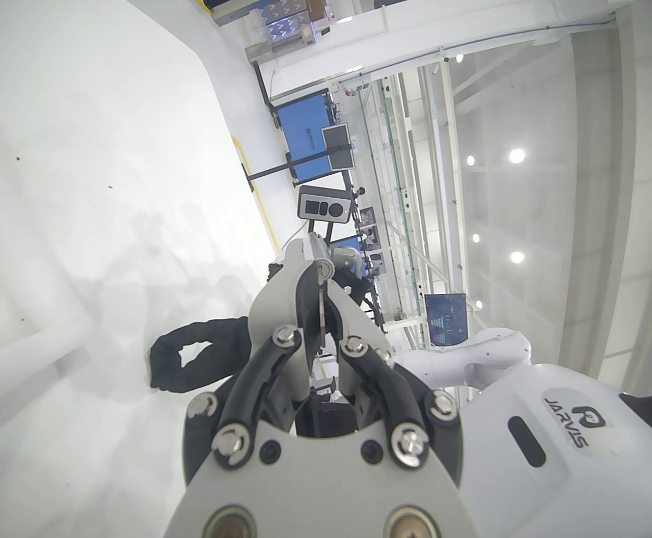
Depth estimate for the key at (x=323, y=311), please. (Unit: m)
=> Roughly 0.12 m from the viewpoint.
Which is nearer to us in this shot, pixel (x=518, y=73) or pixel (x=184, y=193)?
=> Pixel (x=184, y=193) is closest.
Now find how far pixel (x=402, y=201) is from pixel (x=573, y=276). (Unit: m)
=> Somewhere around 3.35 m.
How far away from the viewer does pixel (x=402, y=201) sit (m)?
=> The depth is 5.49 m.
What's the spatial distance between the key at (x=323, y=311) and pixel (x=452, y=39) (m)?
=> I'd say 4.93 m.
